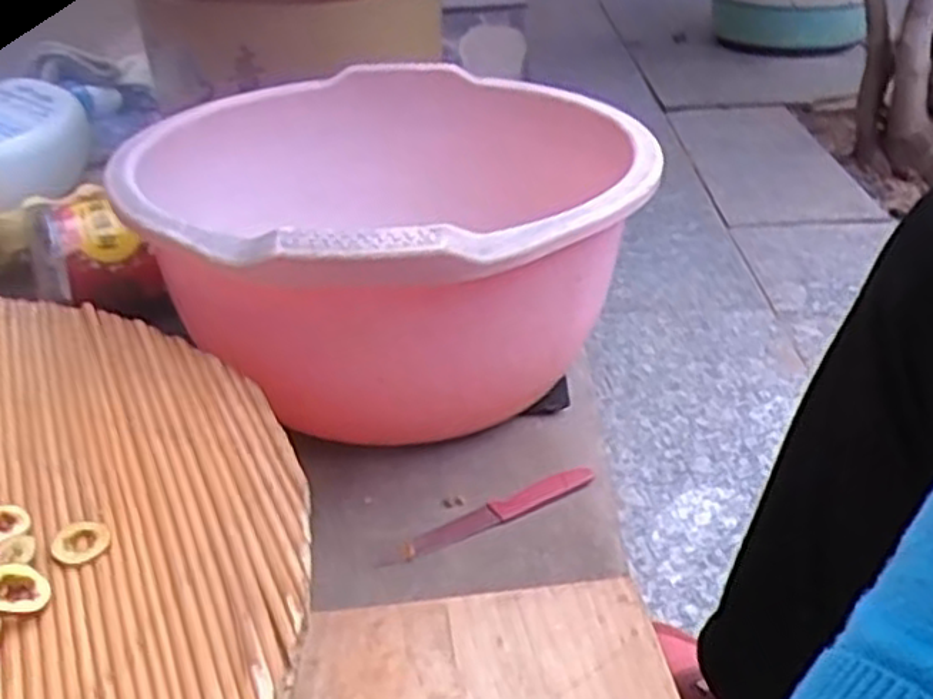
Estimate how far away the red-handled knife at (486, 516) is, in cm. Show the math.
Edges: (379, 565), (593, 472)
True size across the view ≈ 16.1 cm
Size in pixels = √((593 − 379)² + (565 − 472)²) = 233 px
Focal length ≈ 940 px
Depth = focal length × true size / size in pixels = 940 × 16.1 / 233 = 65.0 cm
